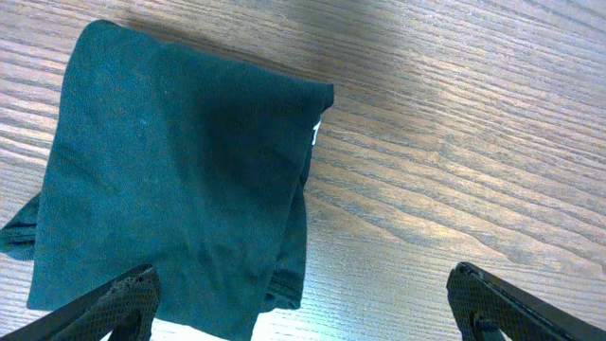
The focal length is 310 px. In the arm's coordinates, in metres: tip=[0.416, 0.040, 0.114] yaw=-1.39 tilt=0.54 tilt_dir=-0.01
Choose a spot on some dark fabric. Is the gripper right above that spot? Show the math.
Dark fabric: at (171, 194)
Where the gripper would land: (285, 236)
Gap right in the image ≈ -0.068 m
Gap up in the image ≈ 0.026 m
Image right, in the arm's axes = (cos(yaw), sin(yaw)) = (cos(-1.39), sin(-1.39)) = (0.180, -0.984)
Image up, in the arm's axes = (-sin(yaw), cos(yaw)) = (0.984, 0.180)
Move = gap right * image right + gap up * image up = -0.068 * (0.180, -0.984) + 0.026 * (0.984, 0.180) = (0.013, 0.072) m
Goal = tip + move = (0.416, 0.040) + (0.013, 0.072) = (0.429, 0.112) m
Distance to move = sqrt(0.013^2 + 0.072^2) = 0.073 m
Lined up (within 0.02 m)? 0.073 >= 0.02, so no
